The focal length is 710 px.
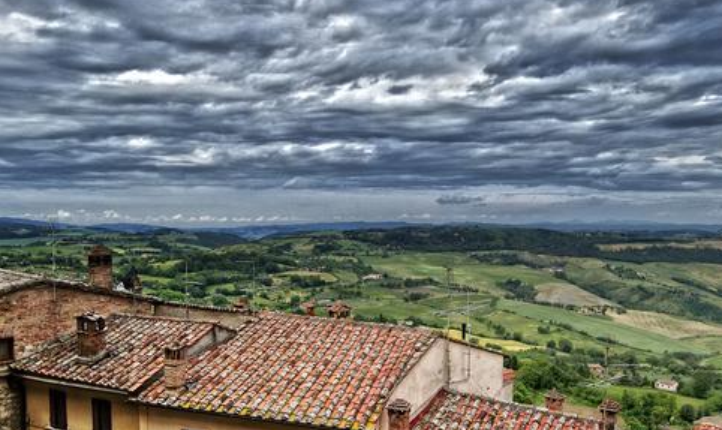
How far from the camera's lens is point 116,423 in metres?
22.8

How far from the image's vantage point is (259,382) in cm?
2163

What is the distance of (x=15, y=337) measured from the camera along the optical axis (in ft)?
83.4

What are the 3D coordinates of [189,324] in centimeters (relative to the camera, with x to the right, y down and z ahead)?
(-675, 434, 2693)

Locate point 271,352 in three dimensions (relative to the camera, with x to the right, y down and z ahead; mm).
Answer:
(-3097, 4784, 23708)

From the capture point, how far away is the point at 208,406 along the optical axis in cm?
2049

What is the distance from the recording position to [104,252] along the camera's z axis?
29.5 metres

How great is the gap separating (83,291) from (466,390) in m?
15.7

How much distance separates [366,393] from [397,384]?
107 cm

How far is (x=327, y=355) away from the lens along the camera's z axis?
23.2 m

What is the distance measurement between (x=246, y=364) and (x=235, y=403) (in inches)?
98.4

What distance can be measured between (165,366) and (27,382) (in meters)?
6.51

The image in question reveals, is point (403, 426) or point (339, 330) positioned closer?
point (403, 426)

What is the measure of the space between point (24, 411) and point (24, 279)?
5.22 metres

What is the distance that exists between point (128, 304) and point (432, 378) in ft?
43.2

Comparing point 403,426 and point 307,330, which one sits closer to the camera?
point 403,426

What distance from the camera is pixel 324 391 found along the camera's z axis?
20.8 meters

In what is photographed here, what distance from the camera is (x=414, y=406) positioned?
2211cm

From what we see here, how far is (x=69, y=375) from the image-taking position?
77.4 feet

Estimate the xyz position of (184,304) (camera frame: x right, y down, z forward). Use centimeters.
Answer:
(-751, 388, 2927)
